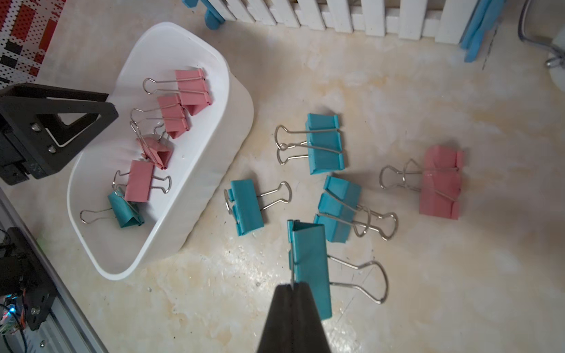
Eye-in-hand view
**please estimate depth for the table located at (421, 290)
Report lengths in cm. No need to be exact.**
The table located at (421, 290) sits about 18 cm away.

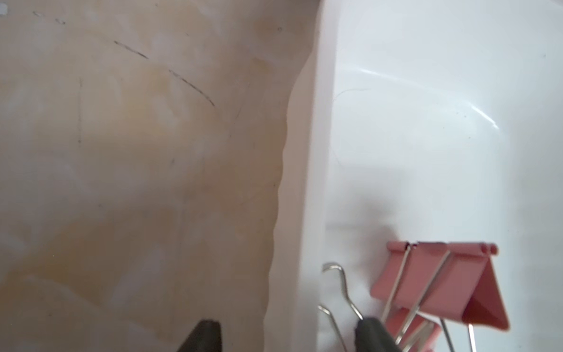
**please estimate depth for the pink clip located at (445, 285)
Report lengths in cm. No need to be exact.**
The pink clip located at (445, 285) sits about 11 cm away.

